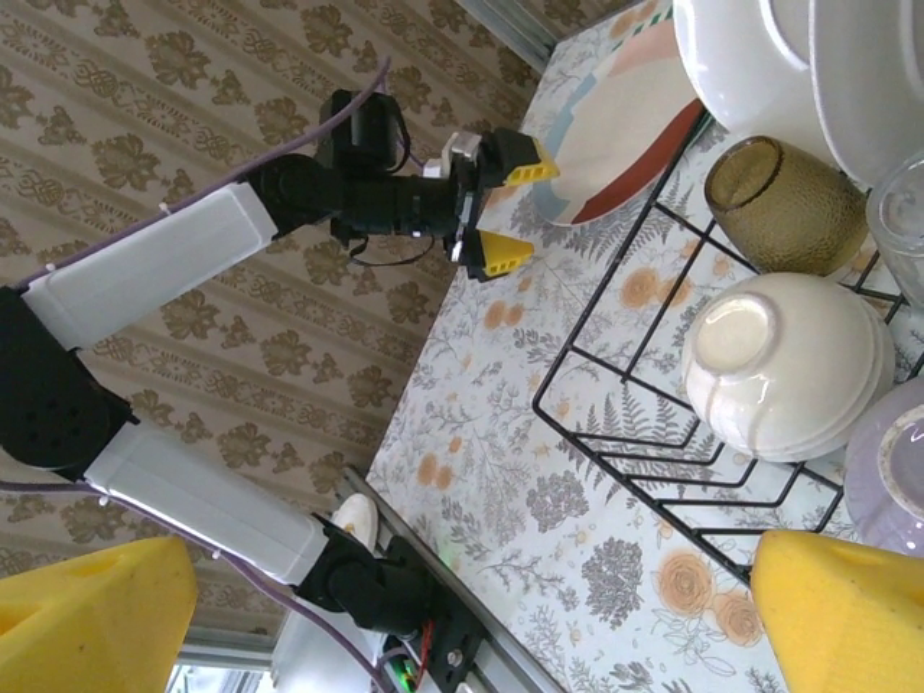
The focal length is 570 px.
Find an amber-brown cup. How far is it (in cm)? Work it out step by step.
Pixel: (787, 202)
Opposite edges: (729, 150), (843, 265)
Size in the image = sqrt((843 - 729)^2 + (265 - 150)^2) = 162 px
Physical size ≈ 9.8 cm
Distance = focal length * physical size / size in the image = 570 * 9.8 / 162 = 34.5 cm
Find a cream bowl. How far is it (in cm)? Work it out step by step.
Pixel: (787, 368)
Opposite edges: (722, 439), (843, 288)
Size in the image = sqrt((843 - 722)^2 + (439 - 288)^2) = 193 px
Physical size ≈ 10.5 cm
Distance = focal length * physical size / size in the image = 570 * 10.5 / 193 = 31.0 cm
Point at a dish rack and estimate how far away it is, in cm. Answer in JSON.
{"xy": [621, 435], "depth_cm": 46.3}
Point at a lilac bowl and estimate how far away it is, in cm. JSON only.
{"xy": [888, 468], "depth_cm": 22.9}
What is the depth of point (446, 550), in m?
0.59
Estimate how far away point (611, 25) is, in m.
0.73
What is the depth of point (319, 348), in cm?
81.8
